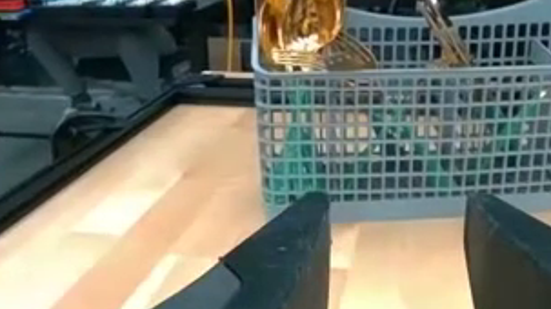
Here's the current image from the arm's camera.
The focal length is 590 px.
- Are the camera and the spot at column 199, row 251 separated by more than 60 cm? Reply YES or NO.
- NO
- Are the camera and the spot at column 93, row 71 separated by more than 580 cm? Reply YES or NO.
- NO
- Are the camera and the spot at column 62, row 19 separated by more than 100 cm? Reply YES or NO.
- YES
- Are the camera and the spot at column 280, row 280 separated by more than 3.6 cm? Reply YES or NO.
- YES
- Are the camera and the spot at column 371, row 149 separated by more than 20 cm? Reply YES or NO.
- YES
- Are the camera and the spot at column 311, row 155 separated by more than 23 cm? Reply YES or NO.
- YES
